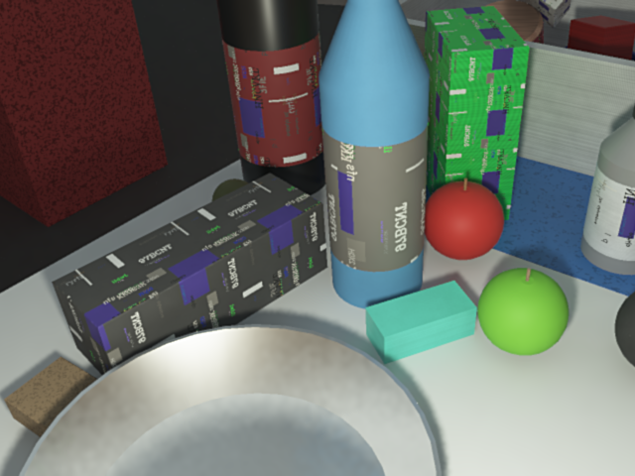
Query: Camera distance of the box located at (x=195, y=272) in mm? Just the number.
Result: 511
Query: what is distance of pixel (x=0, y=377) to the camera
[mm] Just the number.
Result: 537
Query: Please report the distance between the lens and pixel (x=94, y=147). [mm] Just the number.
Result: 2056
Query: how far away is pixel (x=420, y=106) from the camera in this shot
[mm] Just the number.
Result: 474
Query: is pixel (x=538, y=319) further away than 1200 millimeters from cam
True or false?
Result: false
